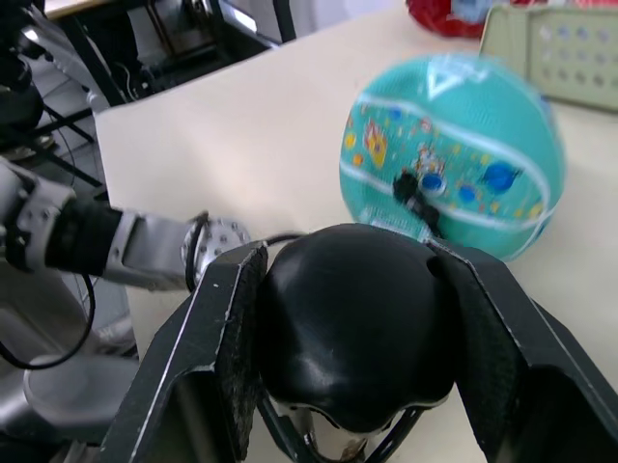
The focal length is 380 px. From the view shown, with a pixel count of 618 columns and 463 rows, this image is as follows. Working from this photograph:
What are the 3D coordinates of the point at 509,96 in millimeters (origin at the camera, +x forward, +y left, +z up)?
(233, -126, 81)

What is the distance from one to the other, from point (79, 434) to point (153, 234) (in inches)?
10.93

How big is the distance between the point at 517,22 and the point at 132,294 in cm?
52.3

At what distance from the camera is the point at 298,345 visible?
72 millimetres

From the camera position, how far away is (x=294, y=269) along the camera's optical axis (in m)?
0.083

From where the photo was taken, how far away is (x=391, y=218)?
0.281 metres

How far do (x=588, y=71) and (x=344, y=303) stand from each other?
1.563 ft

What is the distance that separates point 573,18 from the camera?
0.391 m

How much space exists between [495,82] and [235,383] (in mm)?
246

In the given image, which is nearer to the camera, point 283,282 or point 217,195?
point 283,282

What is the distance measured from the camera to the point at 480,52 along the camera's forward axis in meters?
0.472

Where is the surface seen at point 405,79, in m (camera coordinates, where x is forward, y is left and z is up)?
(0.257, -0.066, 0.101)

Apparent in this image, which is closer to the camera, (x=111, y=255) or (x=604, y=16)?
(x=111, y=255)

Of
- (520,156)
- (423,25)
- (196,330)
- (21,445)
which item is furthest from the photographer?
(423,25)

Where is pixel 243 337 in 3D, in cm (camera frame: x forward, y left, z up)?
(7.2, 1.2, -2.1)

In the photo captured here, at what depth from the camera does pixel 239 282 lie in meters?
0.074

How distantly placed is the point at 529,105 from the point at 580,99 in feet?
0.861

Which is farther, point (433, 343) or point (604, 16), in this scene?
point (604, 16)

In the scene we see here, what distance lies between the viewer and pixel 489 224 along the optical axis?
0.240m

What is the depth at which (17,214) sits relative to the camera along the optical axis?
0.260 m

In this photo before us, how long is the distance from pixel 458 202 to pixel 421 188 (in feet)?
0.085

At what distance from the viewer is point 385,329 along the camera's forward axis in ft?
0.234

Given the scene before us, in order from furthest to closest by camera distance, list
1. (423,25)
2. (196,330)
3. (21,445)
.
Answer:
1. (423,25)
2. (21,445)
3. (196,330)
